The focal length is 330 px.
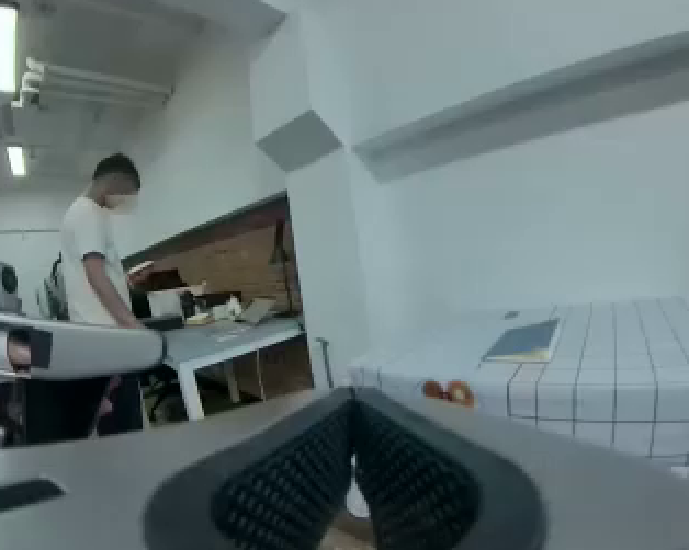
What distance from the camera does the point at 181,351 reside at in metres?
1.292

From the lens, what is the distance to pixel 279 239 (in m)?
1.721

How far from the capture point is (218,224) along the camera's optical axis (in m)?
2.269

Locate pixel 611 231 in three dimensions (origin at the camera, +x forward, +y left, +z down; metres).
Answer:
(0.837, -0.815, -0.110)

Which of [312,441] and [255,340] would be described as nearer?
[312,441]

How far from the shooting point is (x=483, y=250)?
3.702 ft

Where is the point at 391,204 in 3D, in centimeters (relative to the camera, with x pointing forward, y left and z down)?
(134.7, -19.7, -29.1)

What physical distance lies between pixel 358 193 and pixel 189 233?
1.817 metres

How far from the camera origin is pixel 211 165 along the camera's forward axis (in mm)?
2090

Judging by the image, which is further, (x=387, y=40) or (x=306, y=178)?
(x=306, y=178)

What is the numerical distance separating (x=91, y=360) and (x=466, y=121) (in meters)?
1.239

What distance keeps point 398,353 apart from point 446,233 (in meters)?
0.560

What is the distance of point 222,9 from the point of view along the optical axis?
1.150m

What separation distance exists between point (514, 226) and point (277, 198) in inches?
47.26

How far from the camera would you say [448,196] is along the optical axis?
46.22 inches

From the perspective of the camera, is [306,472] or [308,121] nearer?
[306,472]

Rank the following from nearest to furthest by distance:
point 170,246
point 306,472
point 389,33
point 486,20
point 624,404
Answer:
point 306,472 < point 624,404 < point 486,20 < point 389,33 < point 170,246

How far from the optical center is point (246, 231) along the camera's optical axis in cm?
210.4

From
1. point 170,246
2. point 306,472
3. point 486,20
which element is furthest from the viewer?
point 170,246

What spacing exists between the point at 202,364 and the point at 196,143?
5.727 ft

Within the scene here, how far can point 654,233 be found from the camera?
0.750 meters

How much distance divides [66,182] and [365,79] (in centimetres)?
507.2

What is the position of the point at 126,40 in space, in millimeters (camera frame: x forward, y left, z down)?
(2061, 1865, -1877)
